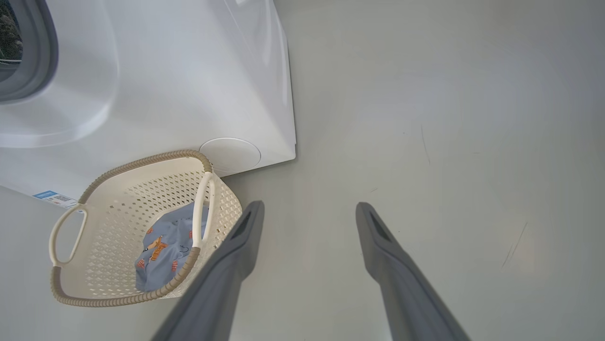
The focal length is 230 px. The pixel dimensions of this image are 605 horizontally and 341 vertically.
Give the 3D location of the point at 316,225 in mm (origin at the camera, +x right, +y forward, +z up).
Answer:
(25, 382, -91)

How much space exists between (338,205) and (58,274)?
0.45 meters

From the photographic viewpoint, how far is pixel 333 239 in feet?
1.19

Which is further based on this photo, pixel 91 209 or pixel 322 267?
pixel 91 209

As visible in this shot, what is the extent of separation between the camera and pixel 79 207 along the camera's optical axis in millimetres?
390

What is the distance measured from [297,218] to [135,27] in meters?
0.33

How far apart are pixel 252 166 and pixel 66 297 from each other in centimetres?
33.5

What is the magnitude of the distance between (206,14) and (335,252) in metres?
0.34

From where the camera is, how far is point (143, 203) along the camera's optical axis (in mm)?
471

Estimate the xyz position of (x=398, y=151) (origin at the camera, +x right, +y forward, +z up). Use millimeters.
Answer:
(167, 398, 32)

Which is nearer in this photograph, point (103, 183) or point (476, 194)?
point (476, 194)

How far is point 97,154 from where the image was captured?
37.0 cm

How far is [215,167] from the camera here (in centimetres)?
44.1

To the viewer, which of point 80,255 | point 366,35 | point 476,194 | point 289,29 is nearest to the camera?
point 476,194

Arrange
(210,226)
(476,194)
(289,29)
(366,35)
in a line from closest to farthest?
1. (210,226)
2. (476,194)
3. (366,35)
4. (289,29)

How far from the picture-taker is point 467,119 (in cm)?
38.5

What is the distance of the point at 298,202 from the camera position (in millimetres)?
411

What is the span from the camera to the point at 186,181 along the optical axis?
429mm

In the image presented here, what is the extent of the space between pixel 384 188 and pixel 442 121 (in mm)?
159

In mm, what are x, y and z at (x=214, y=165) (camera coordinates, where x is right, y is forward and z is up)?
(-164, 432, 9)

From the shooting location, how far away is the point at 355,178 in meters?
0.40

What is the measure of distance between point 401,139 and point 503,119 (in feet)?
0.53

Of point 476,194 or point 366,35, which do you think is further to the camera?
point 366,35
